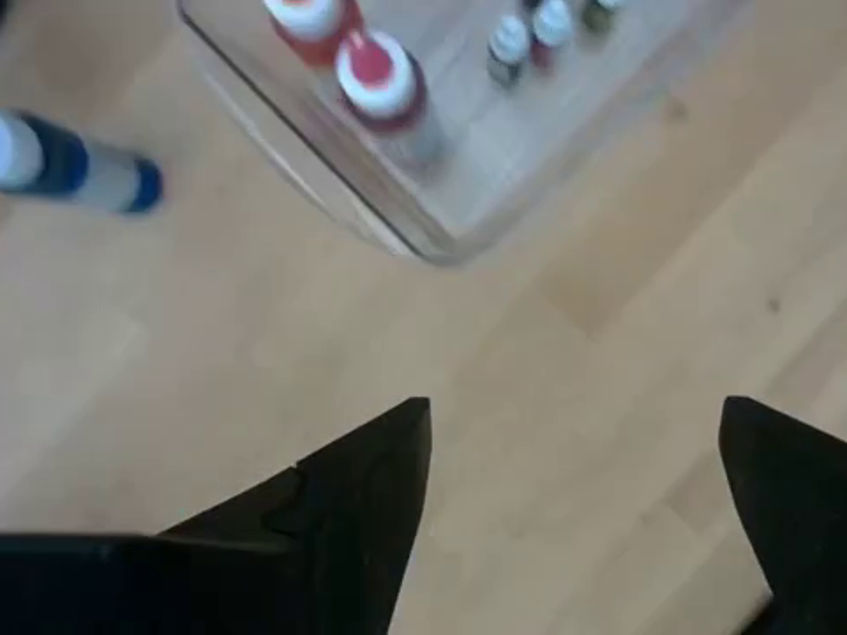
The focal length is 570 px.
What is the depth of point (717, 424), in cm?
9.1
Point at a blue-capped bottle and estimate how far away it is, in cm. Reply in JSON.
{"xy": [4, 150], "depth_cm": 21.4}
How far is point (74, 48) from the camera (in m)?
0.300
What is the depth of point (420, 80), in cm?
22.9
